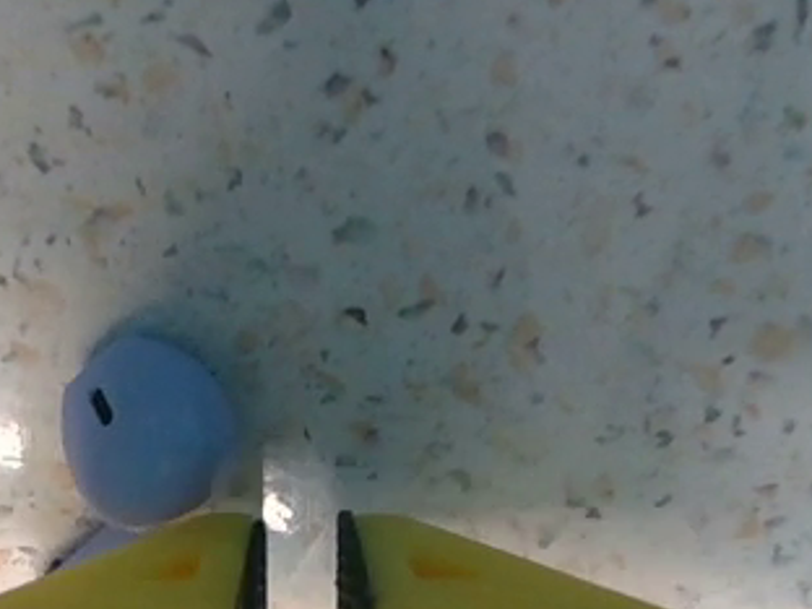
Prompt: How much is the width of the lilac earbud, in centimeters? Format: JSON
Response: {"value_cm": 1.6}

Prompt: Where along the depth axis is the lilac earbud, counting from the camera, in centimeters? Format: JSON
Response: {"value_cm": 8.8}

